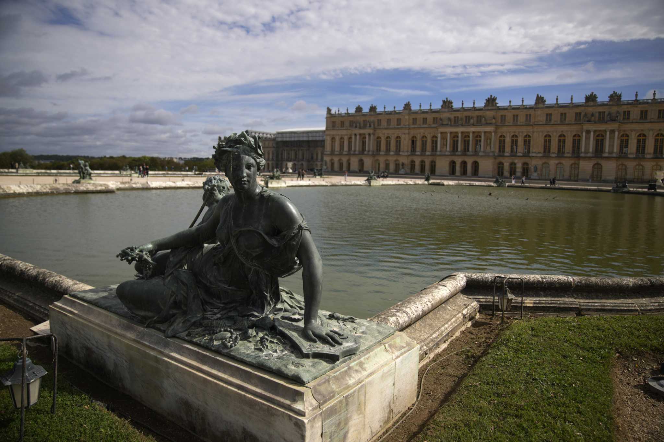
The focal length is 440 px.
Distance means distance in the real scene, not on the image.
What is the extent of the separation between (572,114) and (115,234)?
211 ft

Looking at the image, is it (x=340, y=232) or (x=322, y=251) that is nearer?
(x=322, y=251)

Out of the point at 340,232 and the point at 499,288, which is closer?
the point at 499,288

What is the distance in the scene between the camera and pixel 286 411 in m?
2.21

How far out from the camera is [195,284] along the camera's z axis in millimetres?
3092

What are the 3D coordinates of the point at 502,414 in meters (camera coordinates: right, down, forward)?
(1.13, 1.29, 2.92)

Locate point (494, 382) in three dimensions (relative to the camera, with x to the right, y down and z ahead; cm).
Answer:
(124, 124, 336)

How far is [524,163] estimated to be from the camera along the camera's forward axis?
63219mm

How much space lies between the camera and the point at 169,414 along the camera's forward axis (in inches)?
114

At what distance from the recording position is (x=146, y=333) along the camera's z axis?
3020mm

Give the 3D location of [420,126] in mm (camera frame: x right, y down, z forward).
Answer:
(14752, -15692, 72688)

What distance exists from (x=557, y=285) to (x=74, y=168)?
174 ft

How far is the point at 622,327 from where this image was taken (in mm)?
4684

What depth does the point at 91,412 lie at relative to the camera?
283 centimetres

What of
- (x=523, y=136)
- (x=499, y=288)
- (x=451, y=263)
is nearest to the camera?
(x=499, y=288)

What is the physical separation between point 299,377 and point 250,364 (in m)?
0.35

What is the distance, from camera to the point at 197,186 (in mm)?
28875

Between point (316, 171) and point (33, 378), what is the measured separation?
5309 centimetres

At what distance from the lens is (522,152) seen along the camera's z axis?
63.4m

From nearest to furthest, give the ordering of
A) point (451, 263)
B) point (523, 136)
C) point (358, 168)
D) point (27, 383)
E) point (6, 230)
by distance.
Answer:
point (27, 383)
point (451, 263)
point (6, 230)
point (523, 136)
point (358, 168)

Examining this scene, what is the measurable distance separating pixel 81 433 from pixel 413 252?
25.6ft

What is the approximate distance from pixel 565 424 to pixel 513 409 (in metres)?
0.32

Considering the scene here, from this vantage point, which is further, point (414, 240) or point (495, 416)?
point (414, 240)
